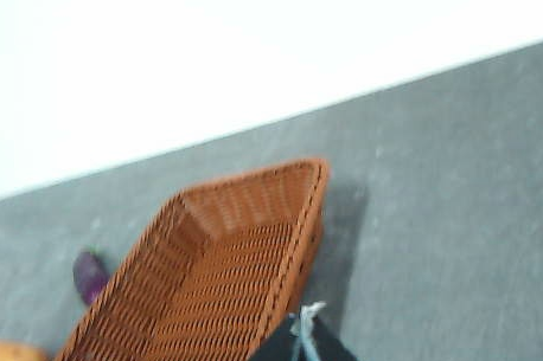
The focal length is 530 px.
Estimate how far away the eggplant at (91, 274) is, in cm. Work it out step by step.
Real size ~ 3.4 cm
Endpoints: (74, 283), (104, 268)
Apparent size = sqrt((104 - 74)**2 + (283 - 268)**2) = 34 px
Distance from the camera = focal length * real size / apparent size = 530 * 3.4 / 34 = 53.0 cm
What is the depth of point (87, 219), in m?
0.769
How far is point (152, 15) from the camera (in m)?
0.743
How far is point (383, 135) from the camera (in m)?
0.643
